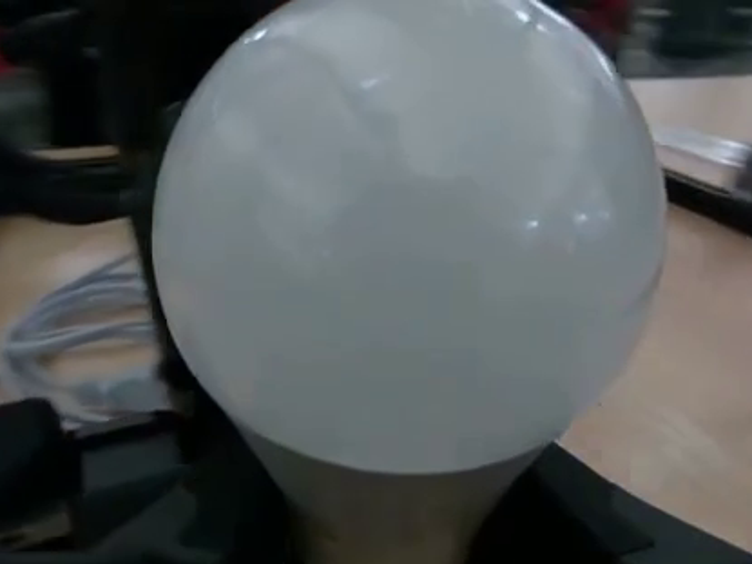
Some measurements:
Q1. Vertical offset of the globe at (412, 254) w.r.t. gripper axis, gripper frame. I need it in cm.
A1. 4.3 cm up

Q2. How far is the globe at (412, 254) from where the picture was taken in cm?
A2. 5.6 cm

